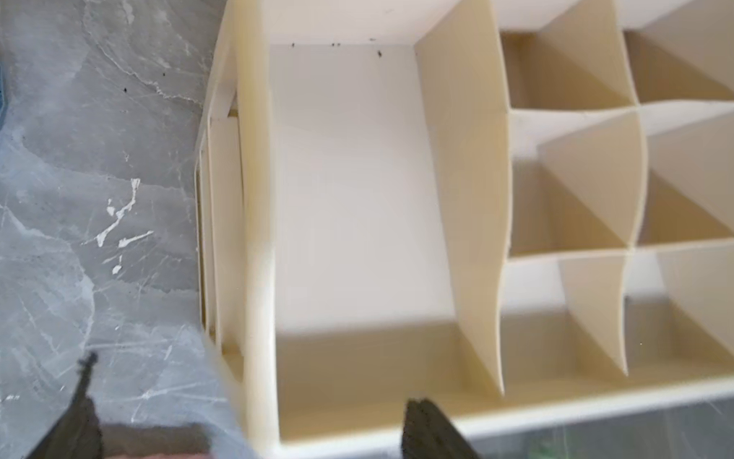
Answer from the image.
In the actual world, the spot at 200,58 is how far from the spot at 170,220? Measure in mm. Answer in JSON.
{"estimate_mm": 141}
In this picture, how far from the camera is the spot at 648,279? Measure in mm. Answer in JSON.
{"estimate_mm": 261}
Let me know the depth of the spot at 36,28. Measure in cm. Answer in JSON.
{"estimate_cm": 35.1}
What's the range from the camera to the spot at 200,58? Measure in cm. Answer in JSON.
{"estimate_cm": 40.8}
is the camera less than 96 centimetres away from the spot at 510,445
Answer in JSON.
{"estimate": true}
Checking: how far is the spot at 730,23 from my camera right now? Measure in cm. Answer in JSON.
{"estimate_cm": 23.0}
